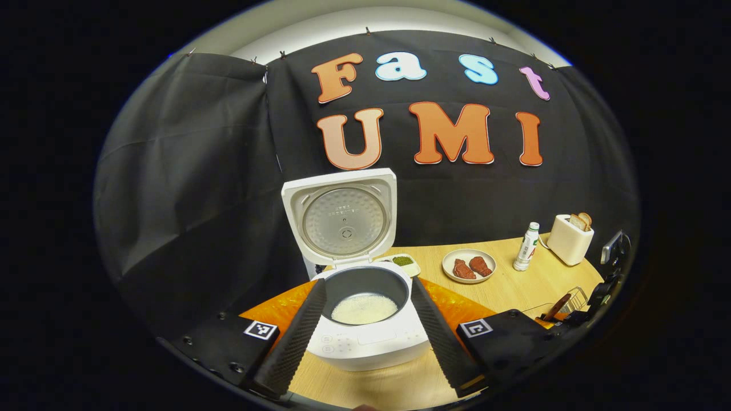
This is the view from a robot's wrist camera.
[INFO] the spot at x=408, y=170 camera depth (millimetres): 790
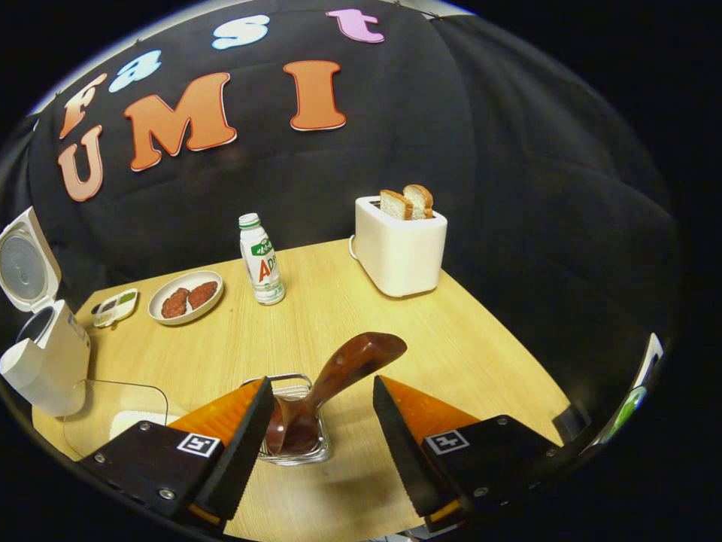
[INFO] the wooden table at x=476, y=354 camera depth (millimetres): 308
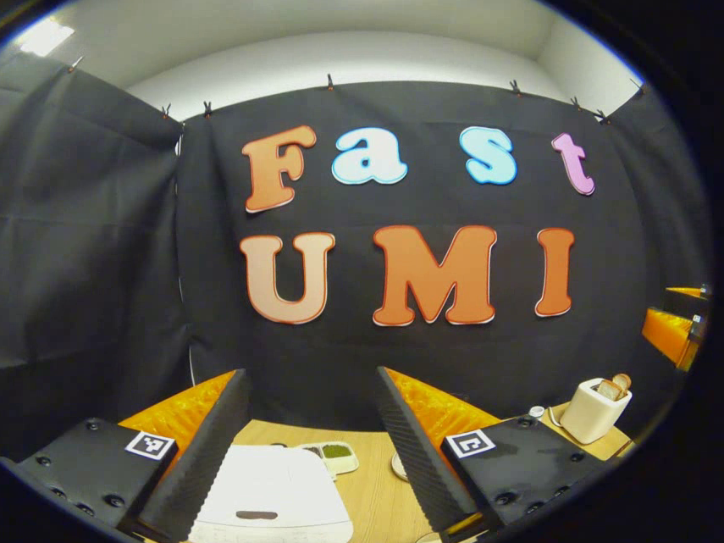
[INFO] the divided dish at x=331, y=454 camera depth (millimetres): 568
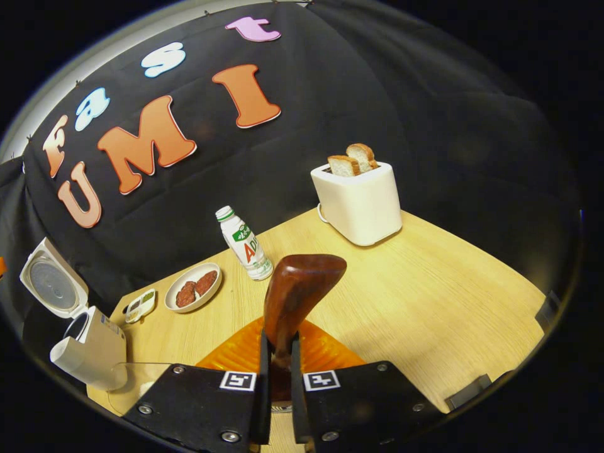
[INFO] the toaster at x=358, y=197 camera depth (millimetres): 328
